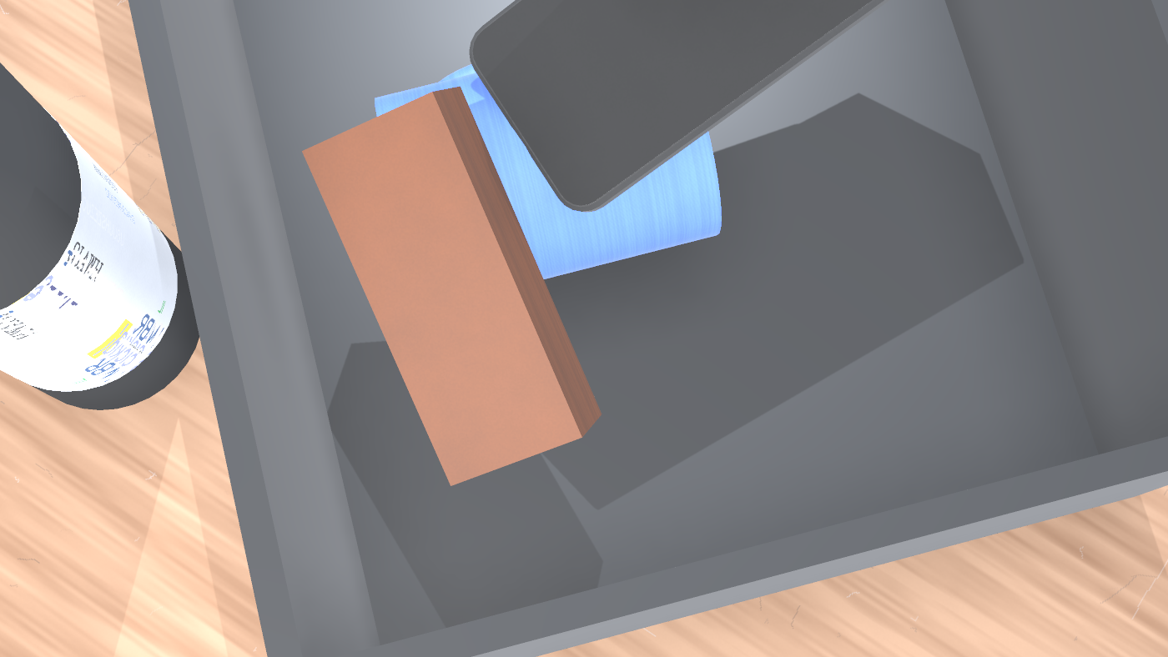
### Guess how far the block seen at 454,285 is from the lens. Give it in centimeters. No need to be exact. Don't use digits.
fifty centimetres

### Please report the distance between the lens and pixel 803,343. Give it in centimeters. No need to be exact. Don't use digits.
sixty-one centimetres

### Between pixel 964,58 and pixel 173,56, which is further from where the shot was taken?
pixel 964,58

### Can you tell how far pixel 642,478 is from the camera in centimeters? No need to be exact. Don't use digits.
sixty centimetres

### If I drew a straight line from pixel 964,58 to the block seen at 454,285, how long would it be in centimeters? No need to be exact. Don't use digits.
twenty-five centimetres

